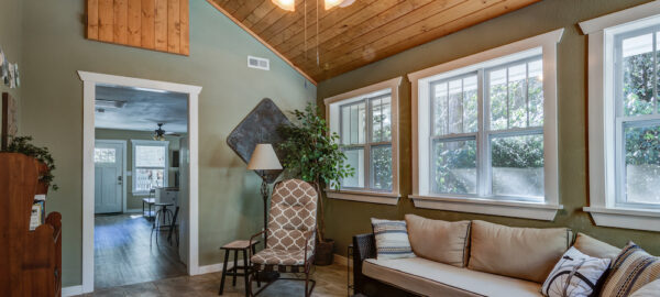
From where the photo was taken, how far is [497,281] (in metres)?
2.59

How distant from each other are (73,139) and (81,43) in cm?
101

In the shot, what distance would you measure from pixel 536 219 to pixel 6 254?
3389mm

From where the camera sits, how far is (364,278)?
10.7 ft

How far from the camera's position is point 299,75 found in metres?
5.29

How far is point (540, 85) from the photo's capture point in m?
2.96

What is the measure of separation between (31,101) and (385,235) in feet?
12.0

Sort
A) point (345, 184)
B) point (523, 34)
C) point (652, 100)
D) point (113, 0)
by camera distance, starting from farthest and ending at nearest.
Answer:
1. point (345, 184)
2. point (113, 0)
3. point (523, 34)
4. point (652, 100)

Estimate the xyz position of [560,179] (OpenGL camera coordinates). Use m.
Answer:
(1.71, -0.23, -2.71)

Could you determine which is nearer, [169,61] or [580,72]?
[580,72]

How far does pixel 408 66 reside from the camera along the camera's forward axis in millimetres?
3959

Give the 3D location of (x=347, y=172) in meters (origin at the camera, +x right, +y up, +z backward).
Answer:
(0.23, -0.32, -4.89)

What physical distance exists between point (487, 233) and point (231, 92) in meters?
3.40

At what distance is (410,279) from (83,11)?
418 cm

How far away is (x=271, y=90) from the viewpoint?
197 inches

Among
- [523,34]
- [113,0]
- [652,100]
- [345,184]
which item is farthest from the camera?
[345,184]

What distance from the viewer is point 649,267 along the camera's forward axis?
184 centimetres

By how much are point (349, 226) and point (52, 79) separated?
3.63 meters

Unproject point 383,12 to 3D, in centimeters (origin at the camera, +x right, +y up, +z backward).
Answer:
(53, 134, -360)

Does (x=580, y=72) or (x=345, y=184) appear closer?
(x=580, y=72)

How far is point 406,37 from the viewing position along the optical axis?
3.79m

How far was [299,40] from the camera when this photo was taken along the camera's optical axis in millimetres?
4562

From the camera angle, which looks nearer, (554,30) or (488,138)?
(554,30)
